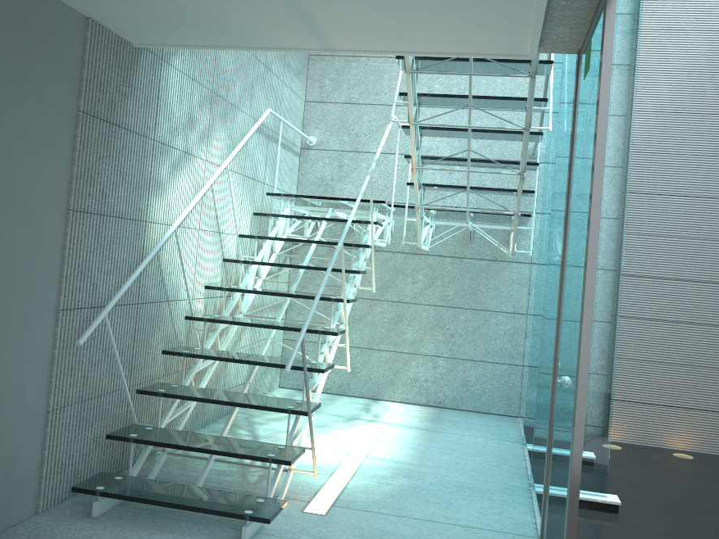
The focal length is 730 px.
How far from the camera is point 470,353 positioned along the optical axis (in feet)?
19.2

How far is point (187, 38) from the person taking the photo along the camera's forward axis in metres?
3.09

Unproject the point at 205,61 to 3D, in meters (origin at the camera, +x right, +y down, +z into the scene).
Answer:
(-0.87, -1.17, 4.03)

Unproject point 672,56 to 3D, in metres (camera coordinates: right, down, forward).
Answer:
(2.35, -1.60, 5.41)

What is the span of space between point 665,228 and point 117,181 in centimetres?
400

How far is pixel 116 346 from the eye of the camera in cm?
338

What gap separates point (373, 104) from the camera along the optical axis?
6003 mm

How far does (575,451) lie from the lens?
214 centimetres

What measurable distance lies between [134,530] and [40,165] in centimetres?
144

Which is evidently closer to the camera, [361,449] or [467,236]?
[361,449]

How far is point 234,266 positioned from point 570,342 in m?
2.81

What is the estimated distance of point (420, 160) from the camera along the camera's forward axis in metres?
4.60

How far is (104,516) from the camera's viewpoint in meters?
2.95

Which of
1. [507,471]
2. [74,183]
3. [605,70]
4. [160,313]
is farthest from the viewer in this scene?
[507,471]

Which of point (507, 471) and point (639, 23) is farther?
point (507, 471)

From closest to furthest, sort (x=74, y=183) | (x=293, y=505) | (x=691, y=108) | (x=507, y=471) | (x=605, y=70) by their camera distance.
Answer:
1. (x=605, y=70)
2. (x=74, y=183)
3. (x=293, y=505)
4. (x=507, y=471)
5. (x=691, y=108)

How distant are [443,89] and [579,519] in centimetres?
353

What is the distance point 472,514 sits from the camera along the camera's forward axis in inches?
134

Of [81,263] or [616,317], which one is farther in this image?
[616,317]

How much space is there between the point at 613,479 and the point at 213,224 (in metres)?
2.85

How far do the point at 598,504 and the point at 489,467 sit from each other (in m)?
0.65

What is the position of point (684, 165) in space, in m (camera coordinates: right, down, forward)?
(2.42, -0.77, 5.39)

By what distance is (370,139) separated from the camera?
5997mm
